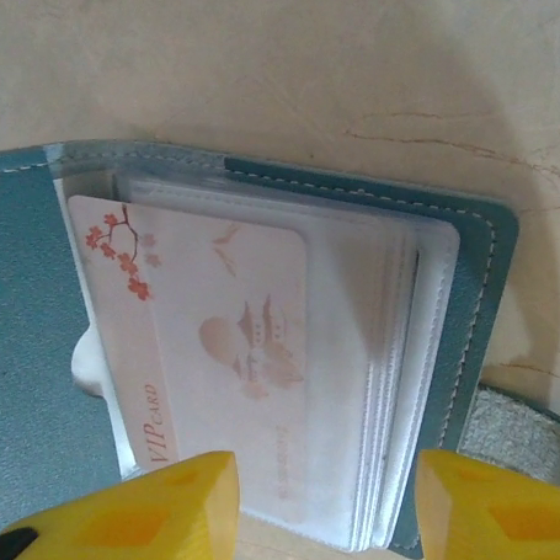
How far ahead of the fingertips, in the direction they point, is the whitish credit card located at (213, 341)? Reply in plain English.
Answer:
Only counting the approach direction, the whitish credit card located at (213, 341) is forward of the fingertip plane by 25 mm.
How much should the claw move across and up or down to aim at the card holder located at (4, 316)? Reply in plain English.
Answer:
The end effector points straight at the card holder located at (4, 316) after shifting 69 mm left and 23 mm up.
Gripper needs to face the whitish credit card located at (213, 341). What's the shift across and up/down? Reply in plain English.
Answer:
Aiming the tool tip at the whitish credit card located at (213, 341) without moving forward requires 25 mm left and 15 mm up.
